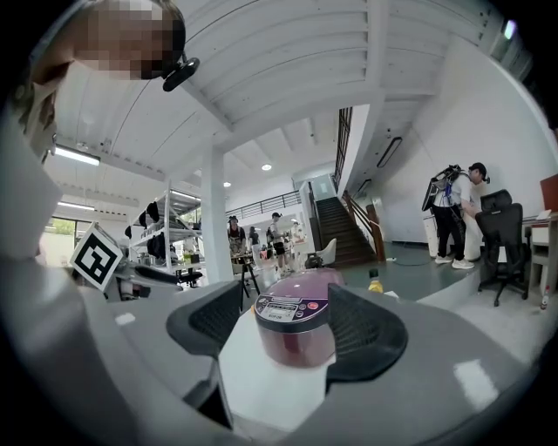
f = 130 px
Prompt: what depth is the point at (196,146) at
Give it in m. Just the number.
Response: 1.80

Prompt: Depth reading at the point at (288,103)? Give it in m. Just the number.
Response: 1.32

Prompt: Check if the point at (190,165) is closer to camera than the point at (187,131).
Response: nope

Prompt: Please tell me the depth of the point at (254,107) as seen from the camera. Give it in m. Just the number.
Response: 1.40

